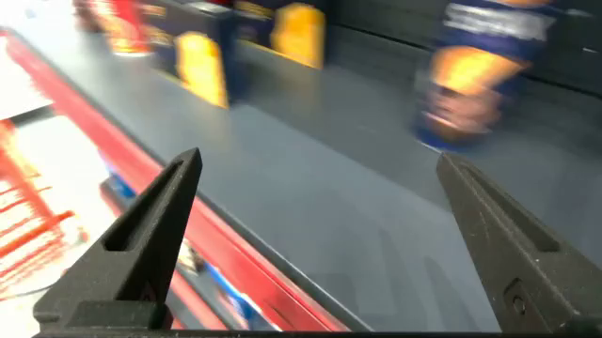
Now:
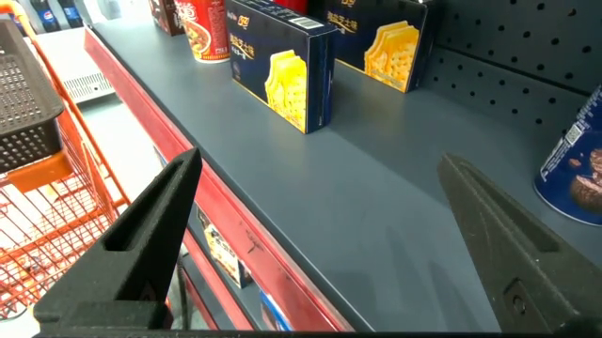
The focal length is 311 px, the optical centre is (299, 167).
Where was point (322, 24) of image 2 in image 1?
[229, 9]
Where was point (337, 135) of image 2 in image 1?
[253, 107]
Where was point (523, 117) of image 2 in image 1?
[413, 81]
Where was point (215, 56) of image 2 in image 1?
[138, 48]
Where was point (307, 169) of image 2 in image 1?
[226, 138]
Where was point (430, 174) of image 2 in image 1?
[333, 132]
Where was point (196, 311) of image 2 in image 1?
hidden
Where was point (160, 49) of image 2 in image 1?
[84, 45]
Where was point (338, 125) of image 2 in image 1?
[254, 98]
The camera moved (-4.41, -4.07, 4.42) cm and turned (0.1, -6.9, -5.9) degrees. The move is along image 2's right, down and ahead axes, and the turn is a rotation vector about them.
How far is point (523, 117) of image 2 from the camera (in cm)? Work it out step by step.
Match in image 1: (413, 81)
Lens distortion: small
With the camera's turn undone = (413, 81) rotated by (-0.1, 6.9, 5.9) degrees = (466, 92)
Shift in x = 466 - 523 = -57 px
Pixels from centre = 466 - 299 = 167 px
Depth = (focal length * move right - pixels from centre * move ahead) / shift = (311 * (-4.41) - 167 * 4.42) / (-57) = (-1371.51 - 738.14) / (-57) = -2109.65 / (-57) = 37.0 cm
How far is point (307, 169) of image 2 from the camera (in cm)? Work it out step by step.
Match in image 1: (226, 138)
Lens distortion: small
With the camera's turn undone = (226, 138) rotated by (-0.1, 6.9, 5.9) degrees = (268, 134)
Shift in x = 268 - 307 = -39 px
Pixels from centre = 268 - 299 = -31 px
Depth = (focal length * move right - pixels from centre * move ahead) / shift = (311 * (-4.41) - (-31) * 4.42) / (-39) = (-1371.51 - (-137.02)) / (-39) = -1234.49 / (-39) = 31.7 cm
